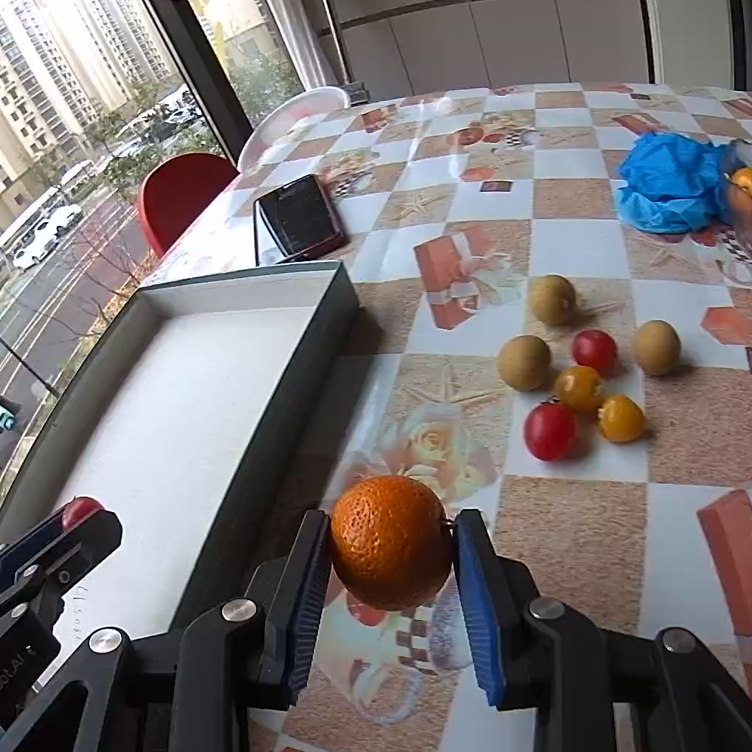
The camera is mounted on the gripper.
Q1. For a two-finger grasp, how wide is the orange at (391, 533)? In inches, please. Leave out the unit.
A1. 1.2

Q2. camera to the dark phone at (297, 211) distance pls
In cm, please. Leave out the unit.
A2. 38.4

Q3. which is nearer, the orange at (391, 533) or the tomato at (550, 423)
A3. orange

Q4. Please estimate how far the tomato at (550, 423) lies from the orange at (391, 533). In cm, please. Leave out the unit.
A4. 9.9

